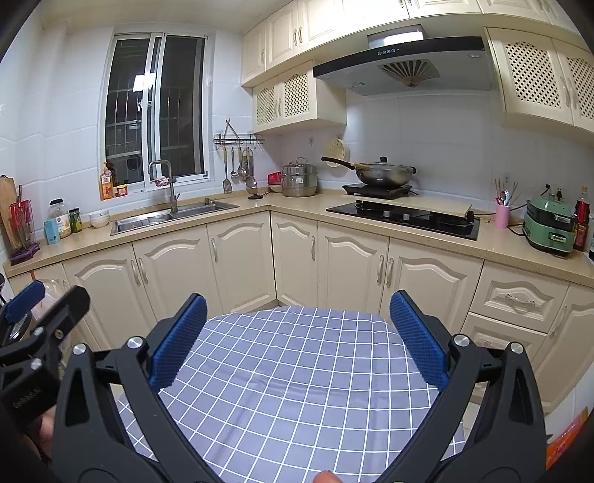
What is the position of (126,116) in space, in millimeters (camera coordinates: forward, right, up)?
(1223, -1317, 865)

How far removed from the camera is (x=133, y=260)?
36.70 inches

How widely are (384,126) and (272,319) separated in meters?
1.359

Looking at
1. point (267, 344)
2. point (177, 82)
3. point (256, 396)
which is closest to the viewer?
point (256, 396)

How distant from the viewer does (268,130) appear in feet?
5.939

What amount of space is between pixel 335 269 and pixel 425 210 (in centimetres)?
53.6

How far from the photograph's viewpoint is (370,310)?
103.7cm

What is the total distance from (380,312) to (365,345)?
26.46 inches

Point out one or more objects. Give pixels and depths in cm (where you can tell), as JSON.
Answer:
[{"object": "checked tablecloth", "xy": [297, 378], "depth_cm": 33.1}, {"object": "sink", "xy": [167, 219]}, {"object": "cabinets", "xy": [237, 260], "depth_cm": 136.7}]

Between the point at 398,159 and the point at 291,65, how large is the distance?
995 millimetres

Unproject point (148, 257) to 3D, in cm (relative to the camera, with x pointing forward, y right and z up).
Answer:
(98.7, -76.9, -14.4)

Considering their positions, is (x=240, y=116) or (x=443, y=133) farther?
(x=240, y=116)

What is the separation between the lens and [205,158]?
171.2cm

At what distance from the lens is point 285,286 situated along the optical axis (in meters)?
1.527

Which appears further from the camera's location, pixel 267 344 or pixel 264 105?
pixel 264 105

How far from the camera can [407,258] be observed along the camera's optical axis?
2.761ft

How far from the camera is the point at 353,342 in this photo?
40.9 centimetres

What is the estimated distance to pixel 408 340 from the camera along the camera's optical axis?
3.55 inches
